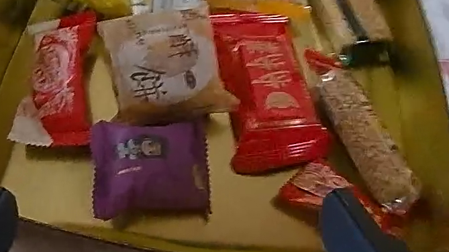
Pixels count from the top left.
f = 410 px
**Question:** Seen from the wrist camera, is moving the gold tin tray seen at 433,117 toward the purple packet seen at 150,169 a move to the right or to the left?
**Answer:** left

**Question:** Is the purple packet seen at 150,169 too wide for fingers limited to a 35 mm opening?
**Answer:** Yes.

**Question:** Which way does the gold tin tray seen at 433,117 have to go in the picture to reach the purple packet seen at 150,169? Up or down?
**Answer:** down

